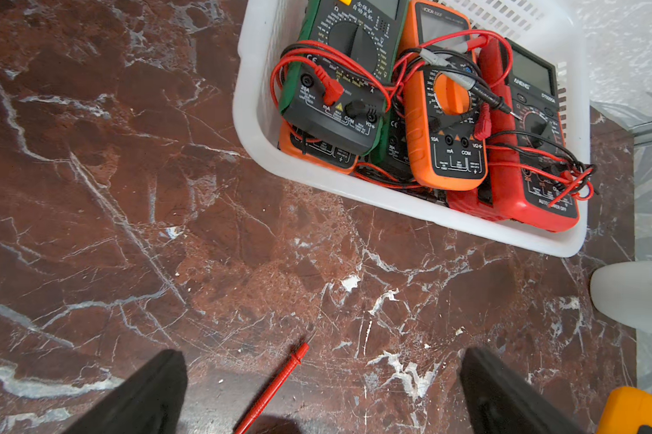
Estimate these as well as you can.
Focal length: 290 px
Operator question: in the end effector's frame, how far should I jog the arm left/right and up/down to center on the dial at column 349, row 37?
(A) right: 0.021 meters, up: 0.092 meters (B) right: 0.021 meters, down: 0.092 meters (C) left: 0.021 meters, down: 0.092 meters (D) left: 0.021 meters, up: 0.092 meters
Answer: (A)
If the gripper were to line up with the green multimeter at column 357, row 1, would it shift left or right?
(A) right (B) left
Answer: (A)
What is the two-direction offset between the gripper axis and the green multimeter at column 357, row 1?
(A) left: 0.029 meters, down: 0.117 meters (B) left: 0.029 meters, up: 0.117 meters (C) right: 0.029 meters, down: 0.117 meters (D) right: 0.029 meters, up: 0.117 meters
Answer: (D)
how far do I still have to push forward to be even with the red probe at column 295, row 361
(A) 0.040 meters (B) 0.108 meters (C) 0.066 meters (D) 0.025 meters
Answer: (B)
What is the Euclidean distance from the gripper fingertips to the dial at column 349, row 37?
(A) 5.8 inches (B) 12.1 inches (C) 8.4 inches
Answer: (C)
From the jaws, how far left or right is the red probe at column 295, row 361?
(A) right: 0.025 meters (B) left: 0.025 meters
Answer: (B)
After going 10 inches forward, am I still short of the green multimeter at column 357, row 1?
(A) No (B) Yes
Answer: (A)
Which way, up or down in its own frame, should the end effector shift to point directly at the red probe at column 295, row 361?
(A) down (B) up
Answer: (A)
